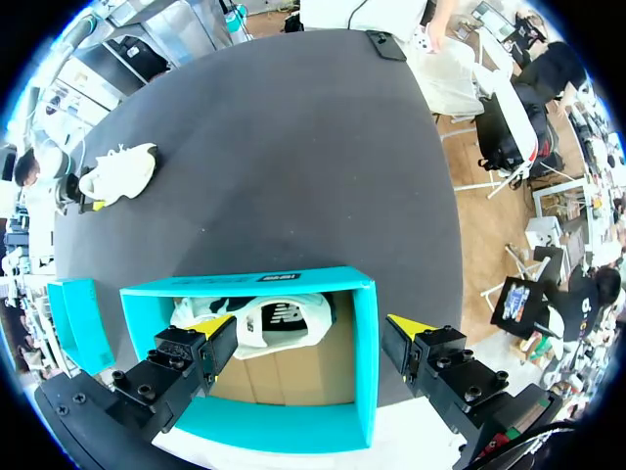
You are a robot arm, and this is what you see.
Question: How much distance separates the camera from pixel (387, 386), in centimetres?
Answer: about 32.8 centimetres

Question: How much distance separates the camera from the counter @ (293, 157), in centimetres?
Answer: about 35.1 centimetres

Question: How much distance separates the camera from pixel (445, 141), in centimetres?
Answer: about 110.9 centimetres

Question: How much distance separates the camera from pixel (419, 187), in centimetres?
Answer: about 34.1 centimetres

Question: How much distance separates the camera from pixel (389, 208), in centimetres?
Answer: about 34.2 centimetres

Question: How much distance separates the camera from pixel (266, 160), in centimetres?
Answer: about 35.3 centimetres

